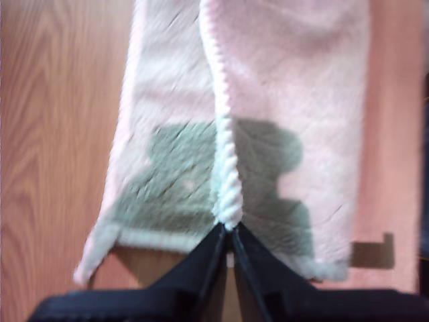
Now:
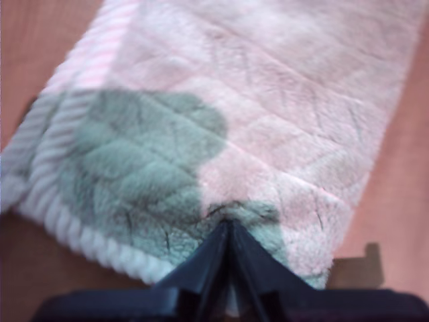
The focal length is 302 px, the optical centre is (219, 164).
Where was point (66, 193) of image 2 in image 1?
[115, 221]
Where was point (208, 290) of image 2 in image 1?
on the gripper
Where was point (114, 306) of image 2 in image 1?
on the gripper
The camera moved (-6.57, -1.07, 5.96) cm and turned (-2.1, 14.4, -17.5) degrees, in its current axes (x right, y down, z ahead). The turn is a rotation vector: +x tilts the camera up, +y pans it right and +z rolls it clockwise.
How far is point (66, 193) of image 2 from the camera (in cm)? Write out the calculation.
Match in image 1: (115, 221)
Lens distortion: small
Corrected for the turn = (115, 221) rotated by (2.1, -14.4, 17.5) degrees = (9, 166)
Parallax in x = 9 − 66 = -57 px
Pixels from centre = 9 − 219 = -210 px
Depth = (focal length × move right − pixels from centre × move ahead) ÷ parallax = (302 × (-6.57) − (-210) × 5.96) ÷ (-57) = (-1984.14 − (-1251.6)) ÷ (-57) = -732.54 ÷ (-57) = 12.9 cm
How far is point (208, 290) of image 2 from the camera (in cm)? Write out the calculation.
Match in image 1: it moves with the camera, so can't triangulate
Depth by eye ≈ 8.1 cm
